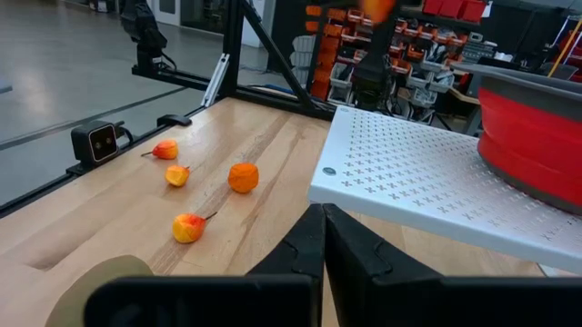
How far does the arm still need to advance before the fingertips are even with the small orange fruit at (x=243, y=176), in millimeters?

265 mm

left or right of the jaws: the small orange fruit at (x=243, y=176)

left

